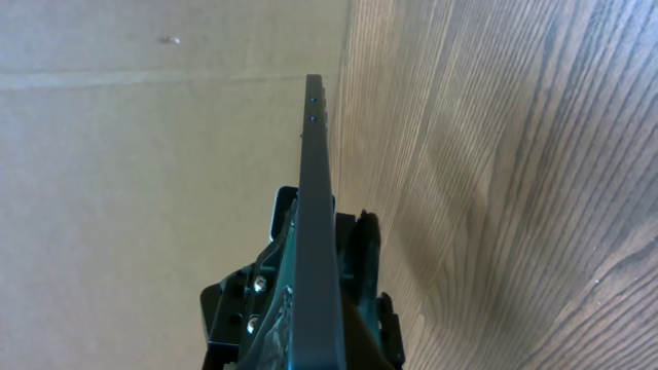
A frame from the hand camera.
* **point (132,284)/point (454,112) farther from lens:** Point (132,284).
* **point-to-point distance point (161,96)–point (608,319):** 47.7 centimeters.
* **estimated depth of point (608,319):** 27.3 centimeters.
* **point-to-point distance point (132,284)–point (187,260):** 7.9 centimeters.
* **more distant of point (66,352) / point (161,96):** Point (66,352).
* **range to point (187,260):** 50.8 centimeters.
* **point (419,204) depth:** 41.8 centimeters.
